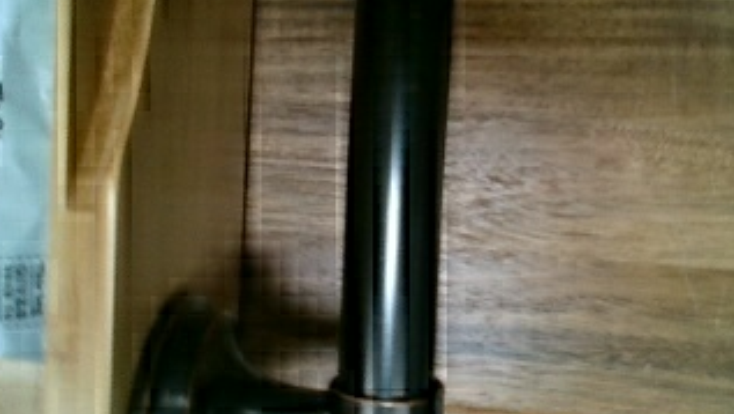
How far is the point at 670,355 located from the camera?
0.218 metres

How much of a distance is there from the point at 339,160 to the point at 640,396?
0.118 metres

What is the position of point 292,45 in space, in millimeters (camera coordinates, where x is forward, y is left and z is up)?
(219, 23, 50)

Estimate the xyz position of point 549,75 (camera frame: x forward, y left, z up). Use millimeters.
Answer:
(213, -55, 40)

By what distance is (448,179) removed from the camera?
21.8cm

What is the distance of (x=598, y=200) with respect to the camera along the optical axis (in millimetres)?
215

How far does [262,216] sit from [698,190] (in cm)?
13.3

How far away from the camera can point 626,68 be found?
0.691 ft

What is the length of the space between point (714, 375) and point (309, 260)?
129 millimetres

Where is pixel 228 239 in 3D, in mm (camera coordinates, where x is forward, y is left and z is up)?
(205, 39, -9)

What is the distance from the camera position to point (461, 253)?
219 millimetres

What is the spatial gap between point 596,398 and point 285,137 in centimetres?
12.5

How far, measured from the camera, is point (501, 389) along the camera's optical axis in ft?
0.730

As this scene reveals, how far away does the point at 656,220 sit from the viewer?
0.214 m

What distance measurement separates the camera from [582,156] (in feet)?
0.702

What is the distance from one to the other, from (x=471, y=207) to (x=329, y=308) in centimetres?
5.4

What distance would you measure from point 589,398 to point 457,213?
7.0 cm

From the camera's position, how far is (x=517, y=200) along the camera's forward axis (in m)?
0.217
